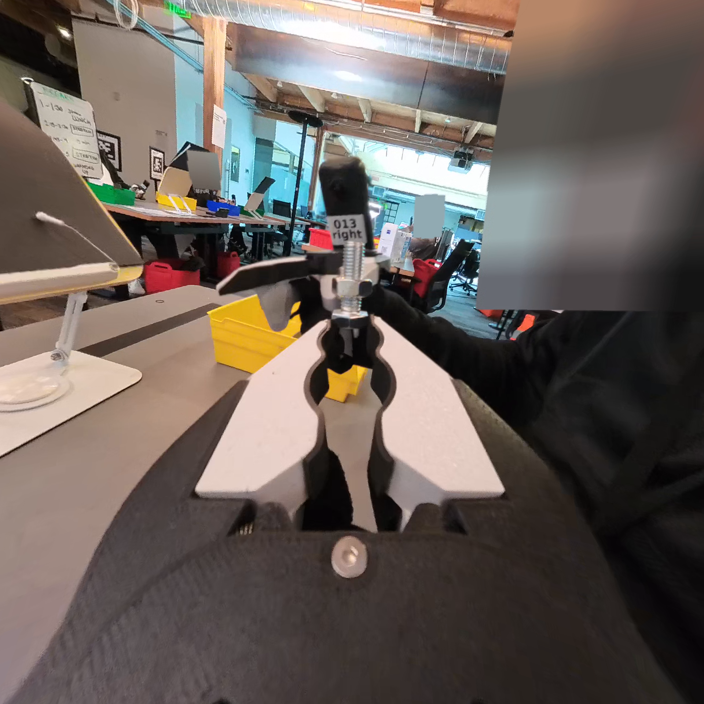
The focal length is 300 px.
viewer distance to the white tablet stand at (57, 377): 0.43 m
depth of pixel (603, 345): 0.28 m
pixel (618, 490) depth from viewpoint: 0.21 m
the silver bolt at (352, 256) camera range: 0.13 m
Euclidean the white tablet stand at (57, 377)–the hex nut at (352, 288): 0.53 m
